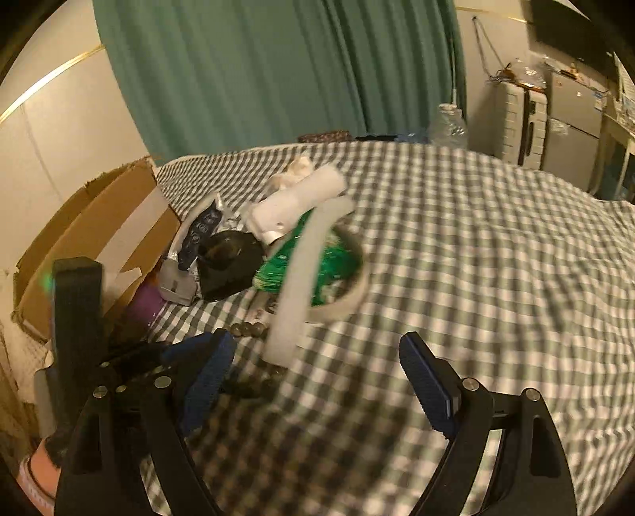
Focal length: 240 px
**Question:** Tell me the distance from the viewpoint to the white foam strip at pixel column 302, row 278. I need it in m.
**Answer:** About 0.161 m

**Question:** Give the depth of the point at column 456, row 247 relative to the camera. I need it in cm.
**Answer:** About 18.9 cm

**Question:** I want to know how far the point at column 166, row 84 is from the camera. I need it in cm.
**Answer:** About 57.8 cm

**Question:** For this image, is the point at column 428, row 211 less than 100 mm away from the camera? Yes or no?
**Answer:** No

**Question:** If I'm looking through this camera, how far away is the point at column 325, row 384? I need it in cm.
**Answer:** About 15.4 cm

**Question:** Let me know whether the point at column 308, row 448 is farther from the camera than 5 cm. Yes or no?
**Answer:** Yes

